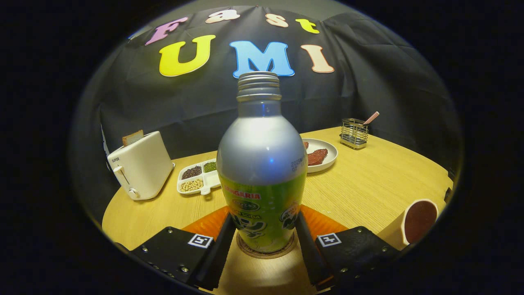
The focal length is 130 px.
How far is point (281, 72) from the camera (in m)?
0.565
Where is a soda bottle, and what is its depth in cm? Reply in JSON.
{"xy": [262, 164], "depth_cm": 7.2}
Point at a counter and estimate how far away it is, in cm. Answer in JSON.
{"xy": [368, 184], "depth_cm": 21.9}
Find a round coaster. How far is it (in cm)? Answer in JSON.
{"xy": [266, 250], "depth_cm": 11.9}
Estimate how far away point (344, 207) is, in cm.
18.5
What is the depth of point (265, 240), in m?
0.104
